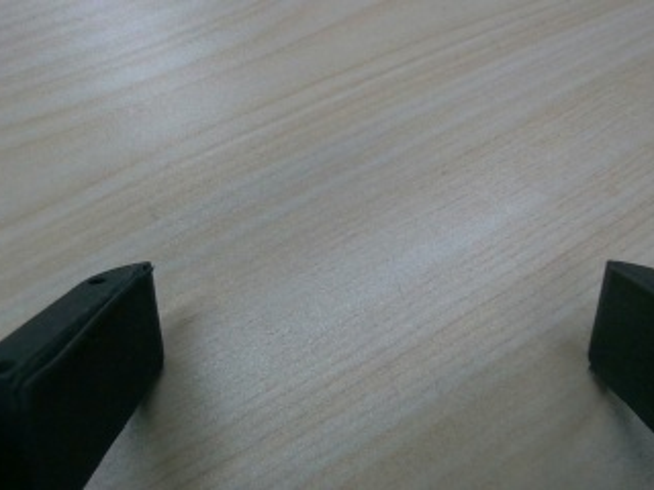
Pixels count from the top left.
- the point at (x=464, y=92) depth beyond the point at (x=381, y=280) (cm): 2.6
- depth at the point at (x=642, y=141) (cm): 12.5
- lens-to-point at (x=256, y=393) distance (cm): 9.7
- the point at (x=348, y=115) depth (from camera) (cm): 13.0
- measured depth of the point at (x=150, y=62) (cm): 14.1
